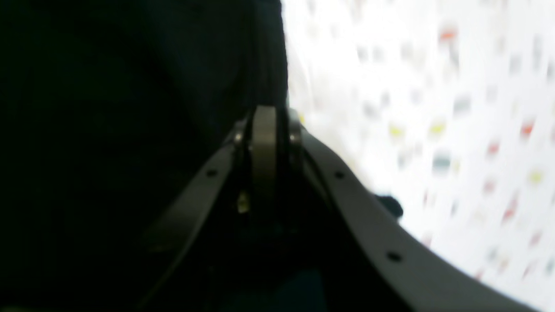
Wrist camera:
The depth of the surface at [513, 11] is 17.3 cm.
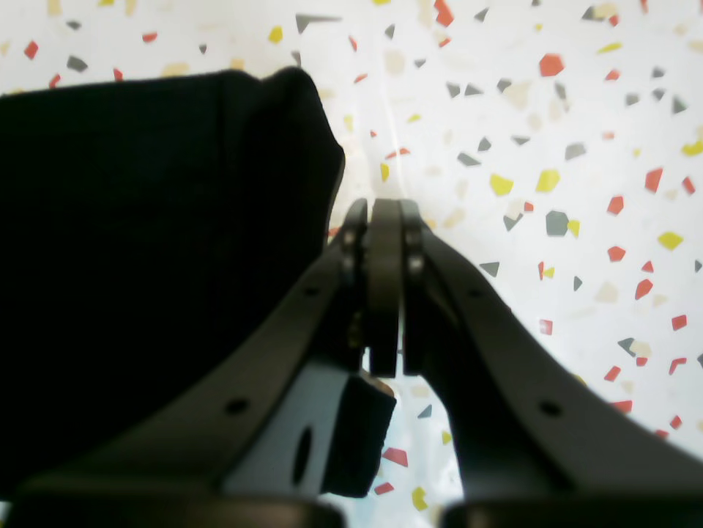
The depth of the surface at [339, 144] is 21.0 cm.
